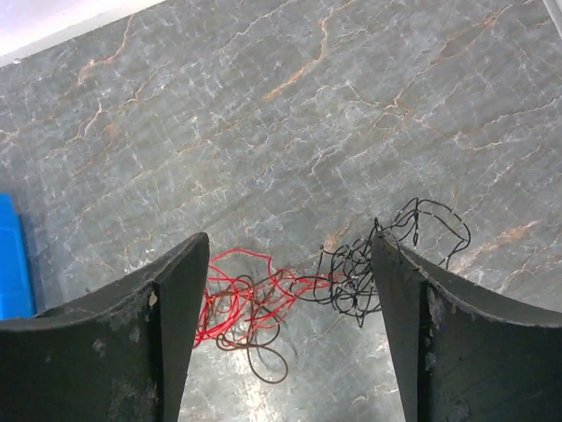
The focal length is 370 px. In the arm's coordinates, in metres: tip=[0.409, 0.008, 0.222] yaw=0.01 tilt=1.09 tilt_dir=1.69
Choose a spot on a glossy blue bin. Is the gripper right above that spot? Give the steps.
Glossy blue bin: pixel (14, 290)
Going straight down, the gripper lands at: (333, 260)
Offset right in the picture ≈ -0.319 m
Offset up in the picture ≈ -0.029 m
Picture right, in the arm's axes = (cos(yaw), sin(yaw)) = (cos(0.01), sin(0.01)) = (1.000, 0.010)
Picture up, in the arm's axes = (-sin(yaw), cos(yaw)) = (-0.010, 1.000)
Move = offset right × picture right + offset up × picture up = -0.319 × (1.000, 0.010) + (-0.029) × (-0.010, 1.000) = (-0.319, -0.032) m
Goal = tip + move = (0.409, 0.008) + (-0.319, -0.032) = (0.090, -0.024) m
Distance to move = √((-0.319)² + (-0.032)²) = 0.321 m
Lined up (within 0.02 m)? 0.321 ≥ 0.02, so no
